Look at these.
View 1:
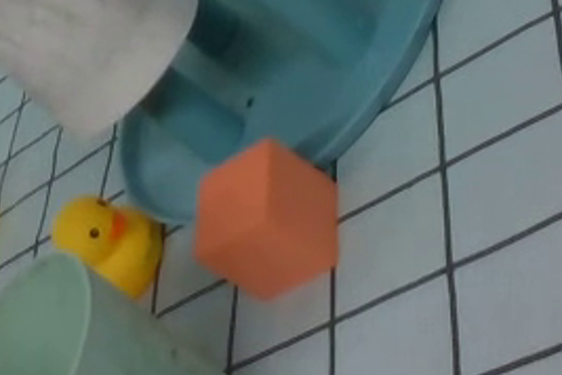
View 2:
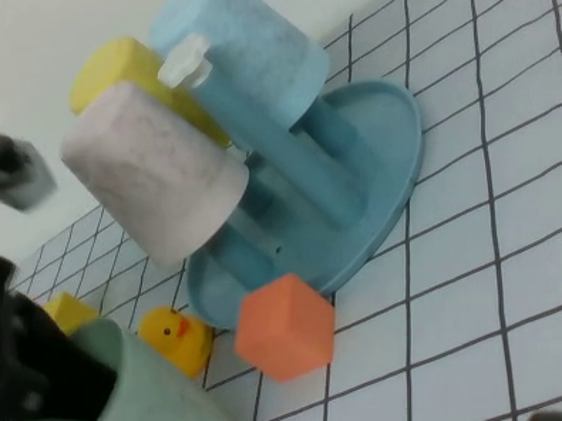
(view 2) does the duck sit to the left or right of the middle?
left

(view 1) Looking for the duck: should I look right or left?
left

